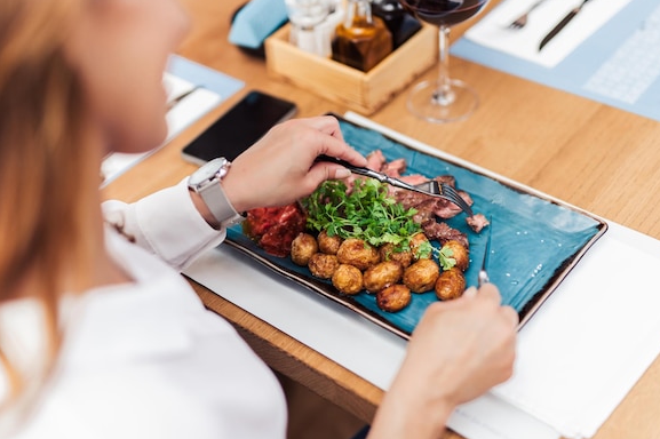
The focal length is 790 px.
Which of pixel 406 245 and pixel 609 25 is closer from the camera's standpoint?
pixel 406 245

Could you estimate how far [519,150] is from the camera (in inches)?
45.9

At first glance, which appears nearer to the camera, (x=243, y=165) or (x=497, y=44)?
(x=243, y=165)

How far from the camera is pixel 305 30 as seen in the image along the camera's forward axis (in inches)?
52.0

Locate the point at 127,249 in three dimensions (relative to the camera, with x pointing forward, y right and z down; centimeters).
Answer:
(79, -21, 3)

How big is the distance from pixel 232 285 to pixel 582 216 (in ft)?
1.49

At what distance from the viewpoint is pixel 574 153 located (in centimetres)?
114

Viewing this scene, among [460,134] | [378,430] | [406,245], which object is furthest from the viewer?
[460,134]

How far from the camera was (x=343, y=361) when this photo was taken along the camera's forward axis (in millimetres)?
905

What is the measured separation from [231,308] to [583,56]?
2.45 feet

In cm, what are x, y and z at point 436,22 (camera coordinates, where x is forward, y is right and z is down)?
(117, 16, -29)

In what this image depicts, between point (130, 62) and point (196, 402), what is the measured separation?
0.30m

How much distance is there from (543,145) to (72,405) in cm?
80

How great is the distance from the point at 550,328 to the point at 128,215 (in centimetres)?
56

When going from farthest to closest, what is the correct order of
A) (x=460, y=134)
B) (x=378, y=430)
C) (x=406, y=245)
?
(x=460, y=134) → (x=406, y=245) → (x=378, y=430)

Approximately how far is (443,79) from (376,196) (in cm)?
35

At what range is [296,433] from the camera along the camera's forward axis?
1.76 metres

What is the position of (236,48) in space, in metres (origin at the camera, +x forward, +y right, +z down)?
(1.49, -0.18, -0.33)

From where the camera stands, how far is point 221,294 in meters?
1.01

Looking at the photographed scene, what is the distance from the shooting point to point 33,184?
0.57 m

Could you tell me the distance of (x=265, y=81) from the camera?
140 cm

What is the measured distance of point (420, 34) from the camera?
1.32m

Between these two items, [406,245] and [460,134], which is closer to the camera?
[406,245]
